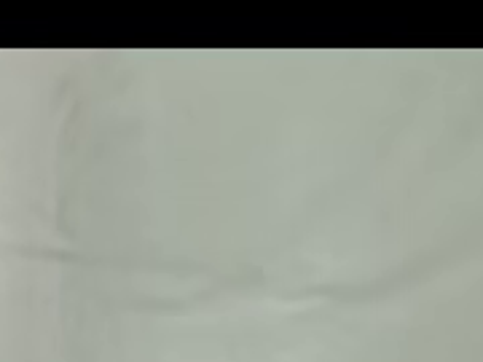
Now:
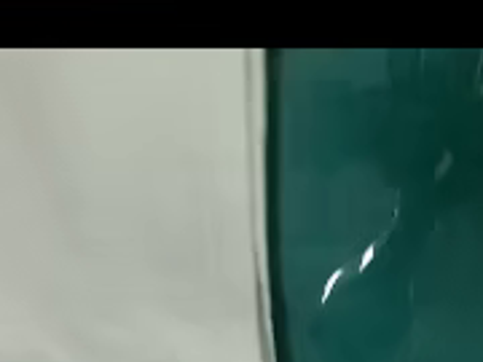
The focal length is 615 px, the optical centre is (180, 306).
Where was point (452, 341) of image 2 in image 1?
out of view
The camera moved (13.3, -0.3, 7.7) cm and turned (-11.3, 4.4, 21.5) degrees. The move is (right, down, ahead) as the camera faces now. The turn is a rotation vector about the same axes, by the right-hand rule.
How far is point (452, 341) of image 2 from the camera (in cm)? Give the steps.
Same point in image 1: out of view, so can't triangulate
Estimated depth ≈ 24.9 cm
